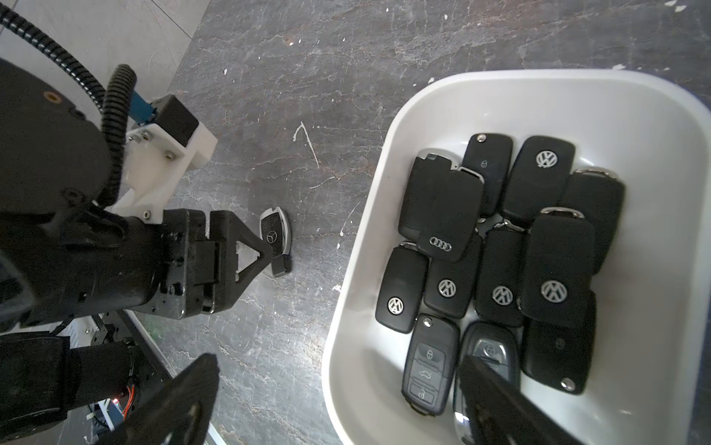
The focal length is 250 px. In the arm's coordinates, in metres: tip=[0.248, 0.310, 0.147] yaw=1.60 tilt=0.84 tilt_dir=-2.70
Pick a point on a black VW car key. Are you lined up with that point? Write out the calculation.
Black VW car key: at (406, 269)
Where the gripper would land if lowered vertically: (403, 332)
Gap right in the image ≈ 0.005 m
Gap up in the image ≈ 0.046 m
Image right, in the arm's axes = (cos(yaw), sin(yaw)) = (cos(1.60), sin(1.60)) = (-0.029, 1.000)
Image up, in the arm's axes = (-sin(yaw), cos(yaw)) = (-1.000, -0.029)
Move = gap right × image right + gap up × image up = 0.005 × (-0.029, 1.000) + 0.046 × (-1.000, -0.029) = (-0.046, 0.004) m
Goal = tip + move = (0.248, 0.310) + (-0.046, 0.004) = (0.202, 0.314) m
Length of the move = √((-0.046)² + 0.004²) = 0.046 m
Lined up (within 0.02 m)? 0.046 ≥ 0.02, so no
